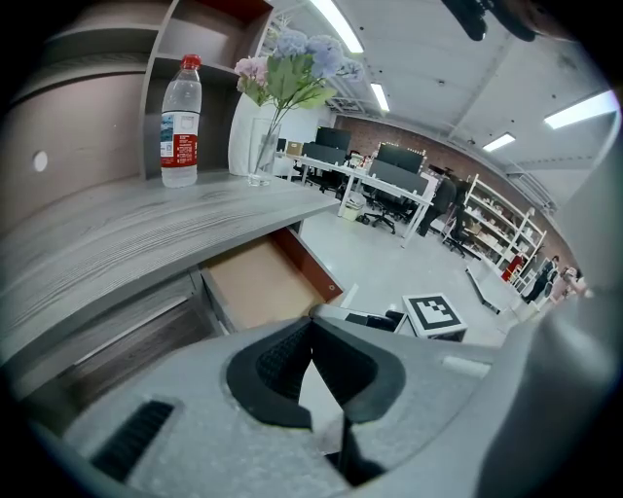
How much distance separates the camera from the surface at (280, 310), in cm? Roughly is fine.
24 cm

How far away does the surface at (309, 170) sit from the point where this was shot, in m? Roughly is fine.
2.90 m

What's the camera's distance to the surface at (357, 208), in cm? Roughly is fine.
227 cm

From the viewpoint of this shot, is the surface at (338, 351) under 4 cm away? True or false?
False

